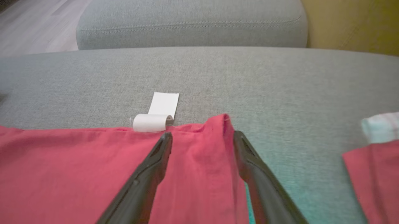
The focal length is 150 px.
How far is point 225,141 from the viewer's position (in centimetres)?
11.9

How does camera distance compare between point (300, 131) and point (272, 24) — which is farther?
point (272, 24)

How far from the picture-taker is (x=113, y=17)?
1.052 feet

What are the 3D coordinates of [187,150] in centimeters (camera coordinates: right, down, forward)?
(-1.0, 2.0, 11.9)

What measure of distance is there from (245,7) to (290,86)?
9.33 inches

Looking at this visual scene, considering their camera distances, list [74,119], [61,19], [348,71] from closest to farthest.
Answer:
1. [74,119]
2. [348,71]
3. [61,19]

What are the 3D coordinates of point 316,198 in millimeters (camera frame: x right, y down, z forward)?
(77, 49, 98)

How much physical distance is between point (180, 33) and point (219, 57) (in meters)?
0.167

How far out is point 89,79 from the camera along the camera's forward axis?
17.7cm

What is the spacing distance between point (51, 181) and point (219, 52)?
0.213 m

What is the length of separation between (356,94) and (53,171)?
10.69 inches

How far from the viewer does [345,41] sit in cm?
27.1

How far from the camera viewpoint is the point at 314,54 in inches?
7.71

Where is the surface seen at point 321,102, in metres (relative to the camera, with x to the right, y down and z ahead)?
(0.111, -0.020, 0.138)

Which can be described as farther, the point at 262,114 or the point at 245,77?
the point at 245,77

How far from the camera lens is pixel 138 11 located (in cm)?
31.6

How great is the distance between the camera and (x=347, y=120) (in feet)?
0.416

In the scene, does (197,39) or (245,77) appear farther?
(197,39)

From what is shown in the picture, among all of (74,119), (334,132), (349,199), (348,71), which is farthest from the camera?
(348,71)

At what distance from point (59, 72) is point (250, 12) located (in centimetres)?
33.2

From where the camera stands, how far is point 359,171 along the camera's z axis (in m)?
0.096

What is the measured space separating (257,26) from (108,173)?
1.114ft

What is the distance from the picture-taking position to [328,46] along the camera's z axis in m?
0.301
